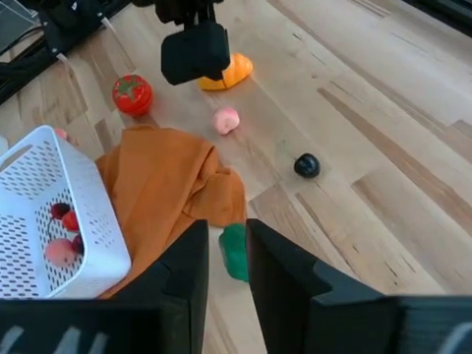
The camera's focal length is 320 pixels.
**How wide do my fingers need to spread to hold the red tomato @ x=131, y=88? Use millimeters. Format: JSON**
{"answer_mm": 53}

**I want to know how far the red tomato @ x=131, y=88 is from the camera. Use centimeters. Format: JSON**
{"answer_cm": 42.1}

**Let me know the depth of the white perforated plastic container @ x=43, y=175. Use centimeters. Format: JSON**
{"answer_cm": 42.3}

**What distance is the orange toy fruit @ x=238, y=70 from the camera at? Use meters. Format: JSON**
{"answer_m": 0.396}

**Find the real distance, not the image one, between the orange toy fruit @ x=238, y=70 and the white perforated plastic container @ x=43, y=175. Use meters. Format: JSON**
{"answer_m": 0.289}

